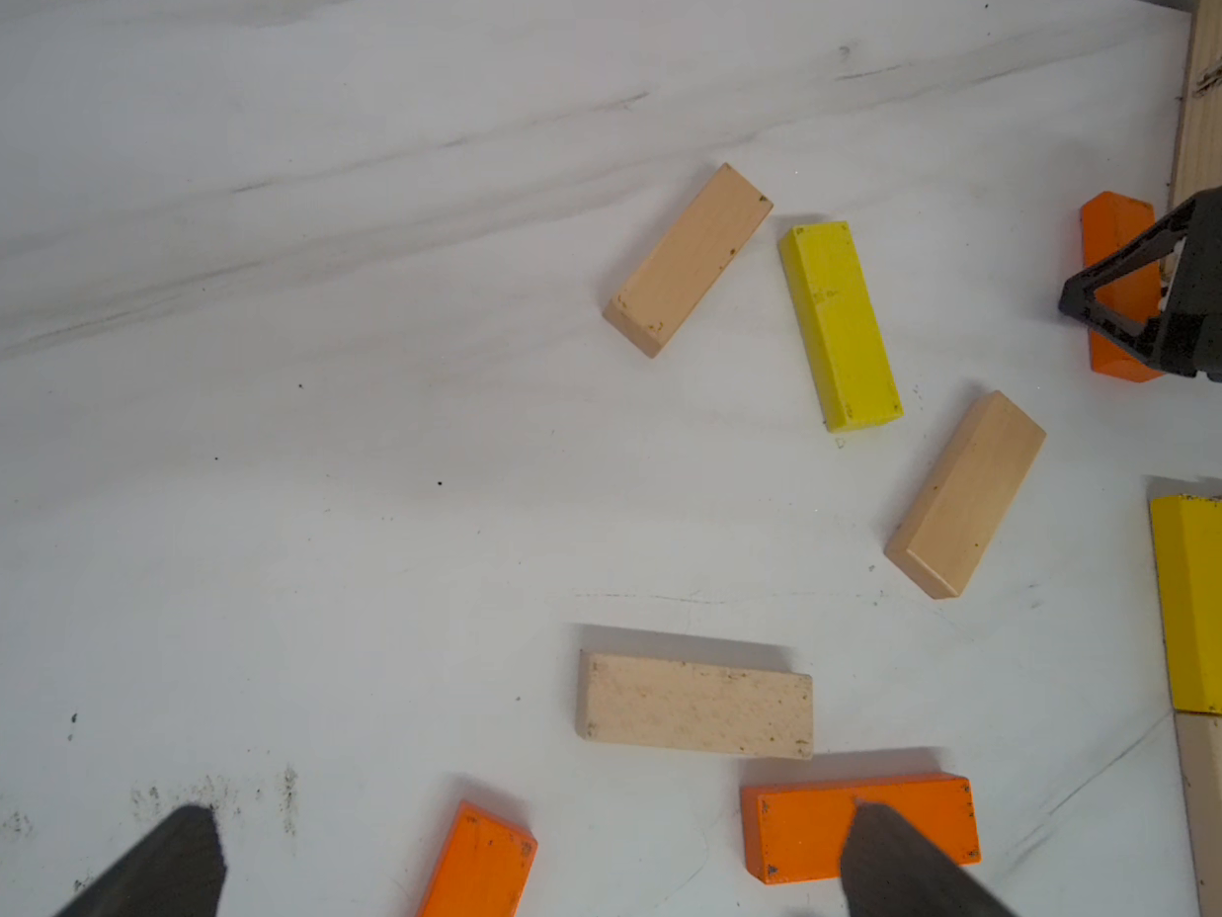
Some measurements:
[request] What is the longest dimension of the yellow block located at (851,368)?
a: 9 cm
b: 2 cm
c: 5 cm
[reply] a
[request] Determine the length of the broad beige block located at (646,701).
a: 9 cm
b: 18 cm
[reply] a
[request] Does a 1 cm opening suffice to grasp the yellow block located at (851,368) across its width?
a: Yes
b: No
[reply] b
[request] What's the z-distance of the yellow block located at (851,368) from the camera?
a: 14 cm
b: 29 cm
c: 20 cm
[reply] b
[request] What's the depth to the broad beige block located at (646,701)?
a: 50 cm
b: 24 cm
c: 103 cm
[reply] b
